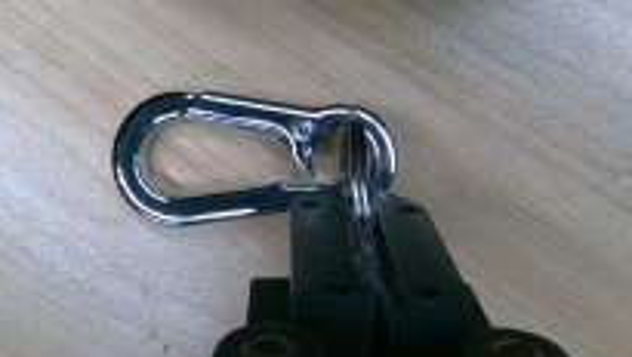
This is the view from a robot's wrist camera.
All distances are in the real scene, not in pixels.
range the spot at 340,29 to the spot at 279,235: 3.8 centimeters
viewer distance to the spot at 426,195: 12.2 centimeters
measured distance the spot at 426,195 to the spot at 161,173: 4.8 centimeters
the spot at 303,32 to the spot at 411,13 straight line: 1.9 centimeters
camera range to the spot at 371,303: 8.0 centimeters
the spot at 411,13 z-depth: 12.0 centimeters
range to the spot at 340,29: 12.0 centimeters
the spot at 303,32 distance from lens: 12.0 centimeters
